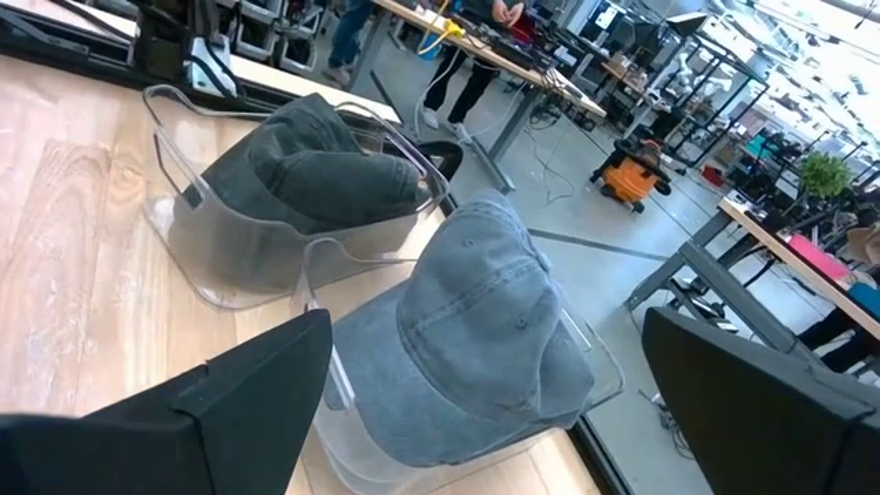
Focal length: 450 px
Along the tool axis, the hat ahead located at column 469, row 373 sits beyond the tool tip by 0.154 m.
